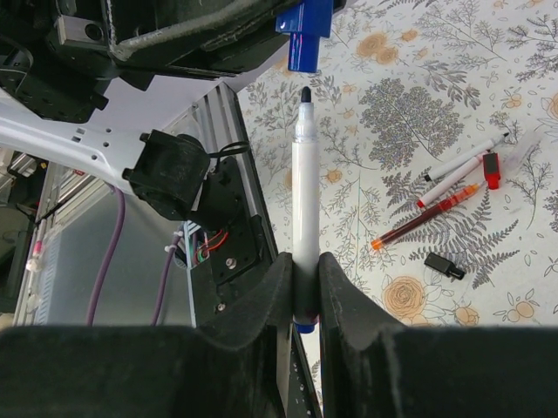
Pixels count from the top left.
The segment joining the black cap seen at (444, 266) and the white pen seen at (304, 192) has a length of 24.5 cm.
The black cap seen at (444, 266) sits 31.8 cm from the camera.
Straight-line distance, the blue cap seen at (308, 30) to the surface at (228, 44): 4.6 cm.
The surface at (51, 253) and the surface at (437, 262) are 78.0 cm apart.
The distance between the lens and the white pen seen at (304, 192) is 12.3 cm.
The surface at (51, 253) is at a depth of 81.1 cm.
